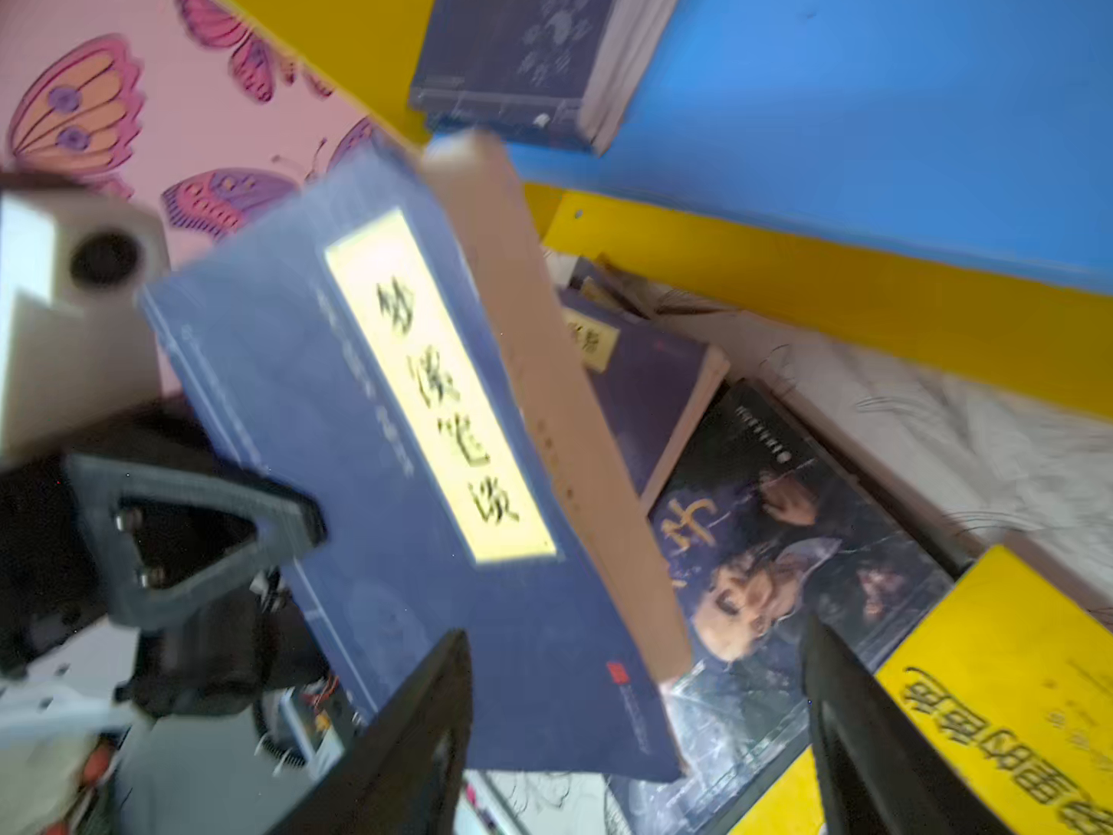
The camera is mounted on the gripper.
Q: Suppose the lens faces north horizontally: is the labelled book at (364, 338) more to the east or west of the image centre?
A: west
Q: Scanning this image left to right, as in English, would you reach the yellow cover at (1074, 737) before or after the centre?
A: after
